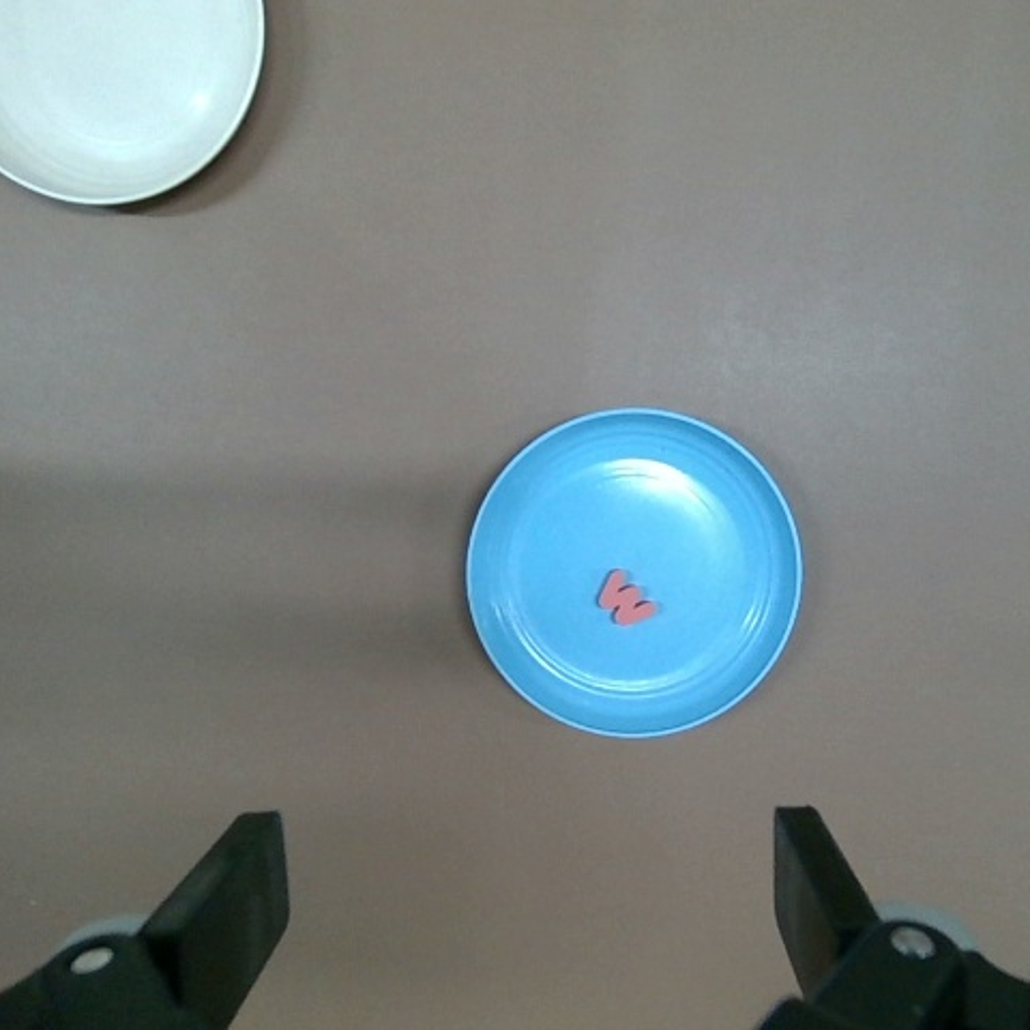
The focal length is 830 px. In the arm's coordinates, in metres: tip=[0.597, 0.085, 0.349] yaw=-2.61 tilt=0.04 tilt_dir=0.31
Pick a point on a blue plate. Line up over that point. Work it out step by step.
Blue plate: pixel (636, 548)
Spot straight below the gripper: (587, 556)
Gap right in the image ~ 0.029 m
Gap up in the image ~ 0.005 m
Image right, in the arm's axes = (cos(yaw), sin(yaw)) = (cos(-2.61), sin(-2.61)) = (-0.862, -0.507)
Image up, in the arm's axes = (-sin(yaw), cos(yaw)) = (0.507, -0.862)
Move = gap right * image right + gap up * image up = 0.029 * (-0.862, -0.507) + 0.005 * (0.507, -0.862) = (-0.022, -0.019) m
New position = tip + move = (0.597, 0.085) + (-0.022, -0.019) = (0.575, 0.066) m
Length of the move = sqrt((-0.022)**2 + (-0.019)**2) = 0.029 m
Lined up to begin with (within 0.02 m)? 0.029 >= 0.02, so no
